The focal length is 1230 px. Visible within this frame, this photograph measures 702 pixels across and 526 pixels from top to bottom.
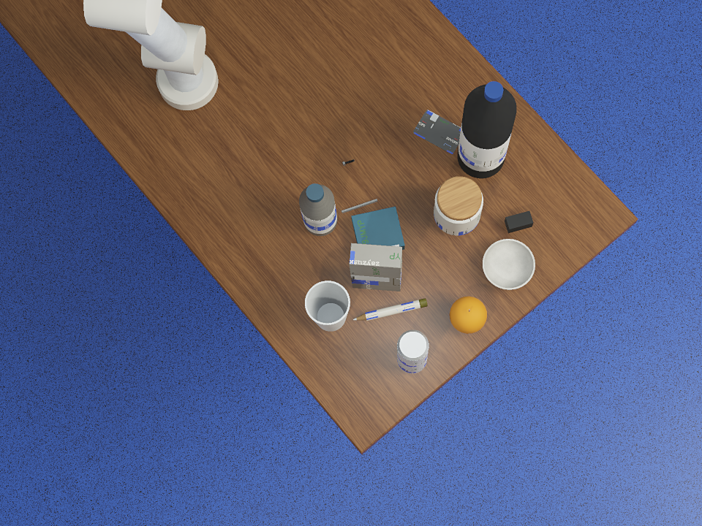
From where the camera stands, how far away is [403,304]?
220.1cm

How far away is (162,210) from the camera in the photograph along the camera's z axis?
2.277 meters

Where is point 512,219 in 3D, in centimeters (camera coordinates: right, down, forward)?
(29.2, -7.8, 222.2)

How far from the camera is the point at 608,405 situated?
9.546 feet

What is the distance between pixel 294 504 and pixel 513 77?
1.199 metres

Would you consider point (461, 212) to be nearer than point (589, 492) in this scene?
Yes

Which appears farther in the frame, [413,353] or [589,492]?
[589,492]

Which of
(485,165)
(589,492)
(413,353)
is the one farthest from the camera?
(589,492)

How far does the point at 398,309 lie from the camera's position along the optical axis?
219.7cm

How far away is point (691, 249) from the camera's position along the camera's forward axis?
118.14 inches

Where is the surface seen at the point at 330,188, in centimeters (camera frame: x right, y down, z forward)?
(-3.8, -13.8, 227.6)

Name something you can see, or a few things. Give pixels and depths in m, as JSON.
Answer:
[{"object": "marker", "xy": [393, 310], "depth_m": 2.197}, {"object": "box", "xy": [379, 228], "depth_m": 2.226}]

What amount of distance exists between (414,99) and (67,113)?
1.190 metres

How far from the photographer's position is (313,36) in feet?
7.732

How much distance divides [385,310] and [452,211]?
215 millimetres

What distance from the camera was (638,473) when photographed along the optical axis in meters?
2.866

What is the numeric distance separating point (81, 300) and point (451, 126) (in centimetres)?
116.8

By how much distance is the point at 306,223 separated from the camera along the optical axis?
7.245 feet
